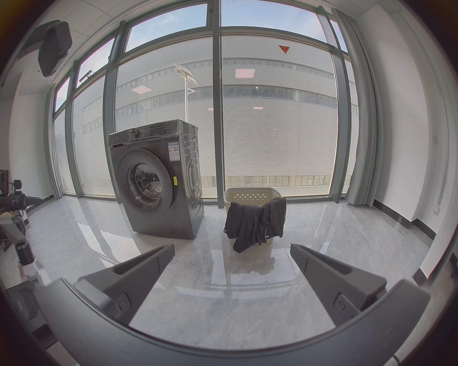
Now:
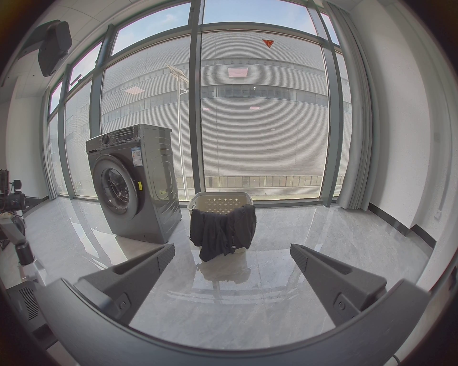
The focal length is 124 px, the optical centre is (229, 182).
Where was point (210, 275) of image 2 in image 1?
[246, 265]
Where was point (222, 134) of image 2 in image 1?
[243, 134]
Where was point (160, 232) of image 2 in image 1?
[190, 227]
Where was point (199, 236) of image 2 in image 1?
[237, 227]
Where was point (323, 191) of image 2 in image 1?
[332, 189]
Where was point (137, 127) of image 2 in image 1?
[175, 122]
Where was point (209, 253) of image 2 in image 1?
[244, 244]
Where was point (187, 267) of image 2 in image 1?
[221, 259]
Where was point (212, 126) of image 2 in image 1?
[234, 126]
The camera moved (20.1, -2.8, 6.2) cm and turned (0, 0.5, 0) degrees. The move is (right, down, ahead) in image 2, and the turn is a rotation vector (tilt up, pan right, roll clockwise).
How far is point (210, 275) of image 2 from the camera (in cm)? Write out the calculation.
Same point in image 1: (246, 265)
Lens distortion: too large to triangulate
Depth by eye ≈ 59.7 cm
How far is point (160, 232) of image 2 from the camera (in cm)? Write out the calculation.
Same point in image 1: (190, 227)
Lens distortion: too large to triangulate
Depth by eye ≈ 75.4 cm
